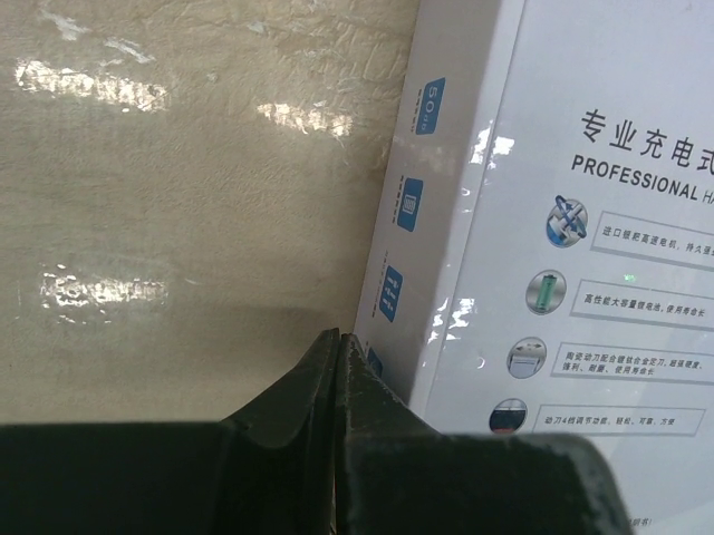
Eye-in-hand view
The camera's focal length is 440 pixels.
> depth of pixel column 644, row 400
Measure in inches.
5.4
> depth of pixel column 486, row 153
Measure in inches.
4.1
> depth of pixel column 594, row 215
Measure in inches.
4.5
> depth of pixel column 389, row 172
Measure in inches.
6.1
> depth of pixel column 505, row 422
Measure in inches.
4.9
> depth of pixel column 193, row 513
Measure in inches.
1.8
